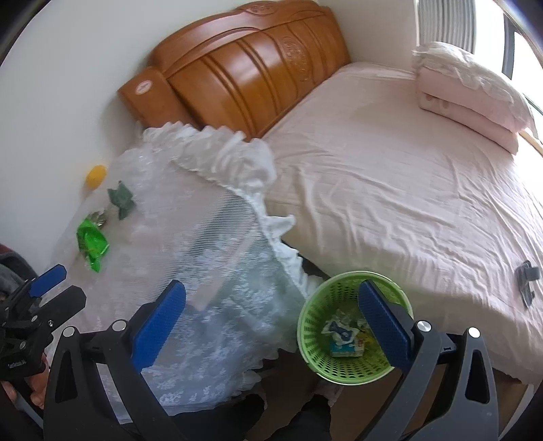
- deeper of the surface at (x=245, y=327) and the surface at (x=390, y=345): surface at (x=245, y=327)
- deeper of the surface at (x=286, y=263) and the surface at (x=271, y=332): surface at (x=271, y=332)
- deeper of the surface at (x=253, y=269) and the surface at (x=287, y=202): surface at (x=287, y=202)
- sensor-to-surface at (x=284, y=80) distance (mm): 807
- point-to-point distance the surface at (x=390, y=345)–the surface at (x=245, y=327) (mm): 388
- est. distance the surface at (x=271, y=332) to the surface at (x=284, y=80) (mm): 1001
